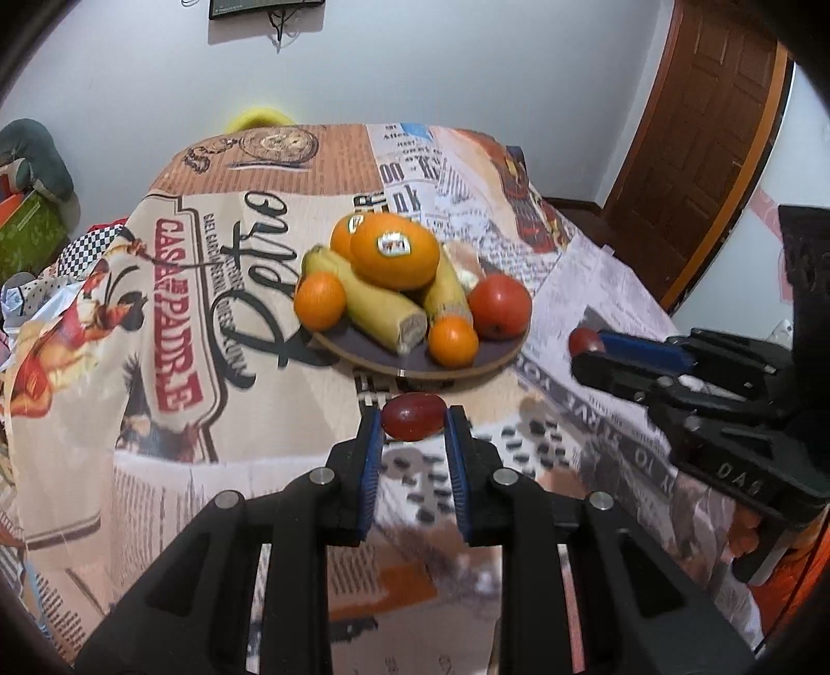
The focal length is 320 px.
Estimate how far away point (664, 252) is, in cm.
148.0
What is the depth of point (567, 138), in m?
1.421
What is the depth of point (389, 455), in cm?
18.4
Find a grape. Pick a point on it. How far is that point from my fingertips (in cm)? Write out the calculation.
Where the fingertips would meet: at (415, 417), depth ≈ 13.1 cm
Grape: at (413, 414), depth ≈ 11.7 cm
Ahead = object depth − fingertip depth = 11.7 − 13.1 = -1.4 cm
Right of the fingertips ≈ -0.1 cm
Down from the fingertips ≈ -0.5 cm
Distance = √(ahead² + right² + down²) = √((-1.4)² + (-0.1)² + (-0.5)²) = 1.5 cm
